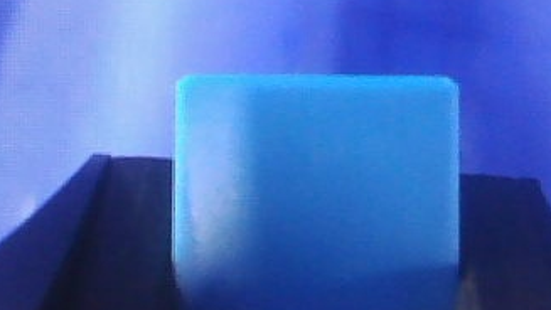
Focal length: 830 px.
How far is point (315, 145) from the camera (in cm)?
9.6
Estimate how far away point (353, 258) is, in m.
0.097
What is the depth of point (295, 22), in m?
0.366
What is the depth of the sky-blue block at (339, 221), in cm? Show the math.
Physical size ≈ 3.3 cm
Edge pixels: (174, 221), (457, 221)
Size in the image = 457 - 174 = 283 px
Depth = focal length · physical size / size in the image = 830 · 3.3 / 283 = 9.7 cm
